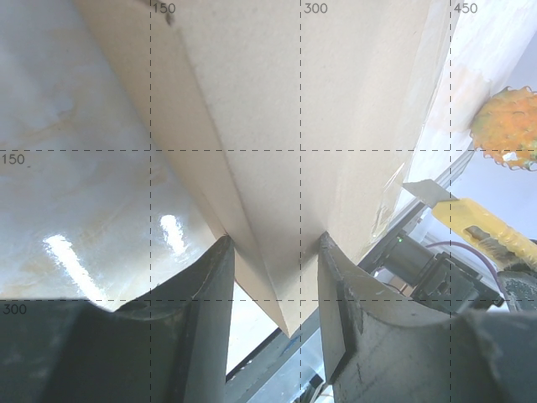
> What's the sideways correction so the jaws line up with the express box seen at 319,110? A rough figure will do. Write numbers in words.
Right by one centimetre
